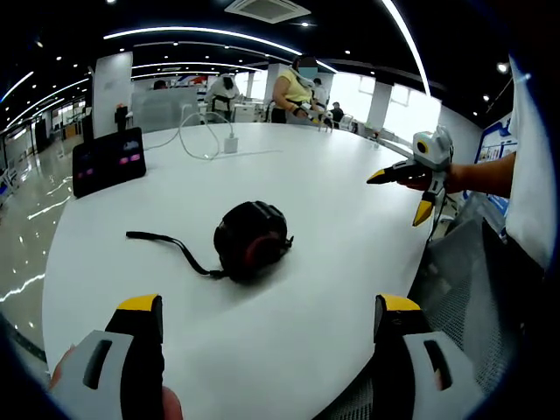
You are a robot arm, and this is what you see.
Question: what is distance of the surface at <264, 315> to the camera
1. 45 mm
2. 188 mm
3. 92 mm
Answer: 2.

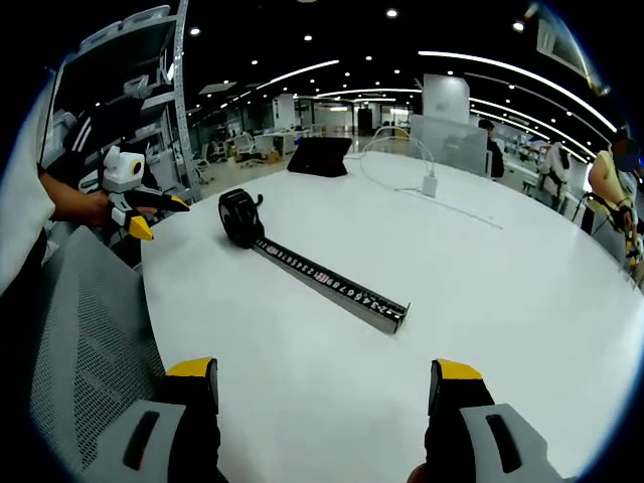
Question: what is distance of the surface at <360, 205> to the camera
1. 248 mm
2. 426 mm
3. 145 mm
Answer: 2.

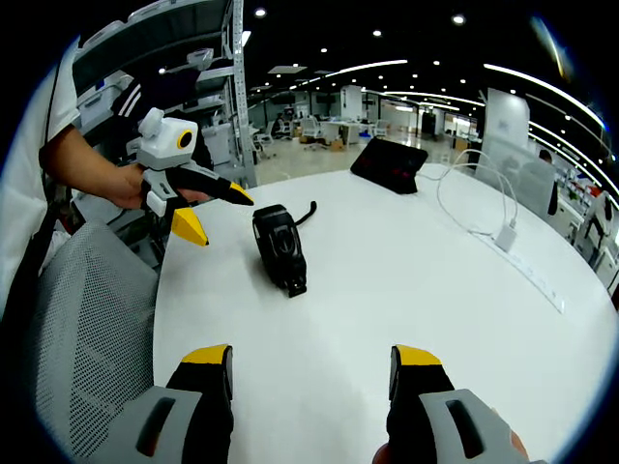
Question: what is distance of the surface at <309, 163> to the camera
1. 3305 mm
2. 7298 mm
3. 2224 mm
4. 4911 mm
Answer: 1.

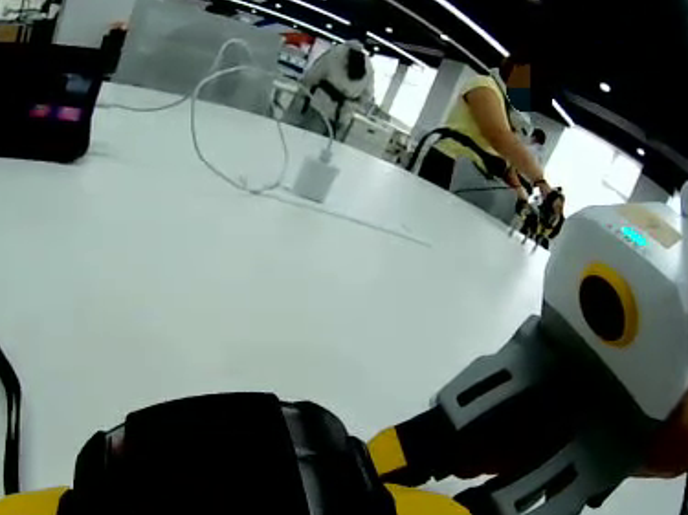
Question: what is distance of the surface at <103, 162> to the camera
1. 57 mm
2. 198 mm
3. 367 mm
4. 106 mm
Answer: 3.

